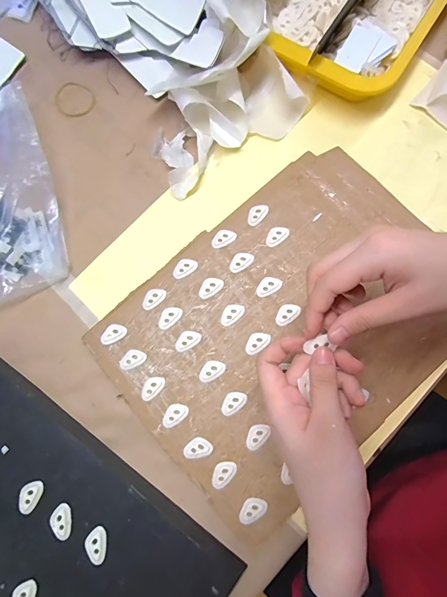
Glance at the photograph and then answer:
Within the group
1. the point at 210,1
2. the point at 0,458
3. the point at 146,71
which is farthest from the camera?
the point at 146,71

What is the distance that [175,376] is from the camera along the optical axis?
1.085 ft

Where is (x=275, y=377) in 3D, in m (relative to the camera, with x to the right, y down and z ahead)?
(0.038, 0.058, 0.258)

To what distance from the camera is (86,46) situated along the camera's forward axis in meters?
0.387

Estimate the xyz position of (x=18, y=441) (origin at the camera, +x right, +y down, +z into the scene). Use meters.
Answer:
(-0.176, 0.123, 0.305)

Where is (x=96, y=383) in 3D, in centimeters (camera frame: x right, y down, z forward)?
(-11.9, 7.9, 33.3)

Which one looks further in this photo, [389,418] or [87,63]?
[87,63]

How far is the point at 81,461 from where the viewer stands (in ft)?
0.975

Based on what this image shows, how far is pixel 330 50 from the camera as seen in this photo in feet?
1.223

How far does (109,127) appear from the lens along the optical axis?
387 mm

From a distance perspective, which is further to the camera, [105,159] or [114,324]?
[105,159]

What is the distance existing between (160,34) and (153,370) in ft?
1.135

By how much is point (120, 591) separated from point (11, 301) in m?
0.268

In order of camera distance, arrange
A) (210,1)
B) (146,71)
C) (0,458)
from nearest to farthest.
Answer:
(0,458)
(210,1)
(146,71)

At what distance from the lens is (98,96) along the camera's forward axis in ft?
1.293

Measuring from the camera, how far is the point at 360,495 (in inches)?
8.91

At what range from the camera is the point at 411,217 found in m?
0.351

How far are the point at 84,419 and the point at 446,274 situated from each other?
0.316 m

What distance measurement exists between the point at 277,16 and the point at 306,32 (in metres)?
0.040

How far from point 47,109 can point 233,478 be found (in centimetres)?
42.7

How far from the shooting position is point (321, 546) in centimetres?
22.6

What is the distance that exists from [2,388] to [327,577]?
11.45 inches
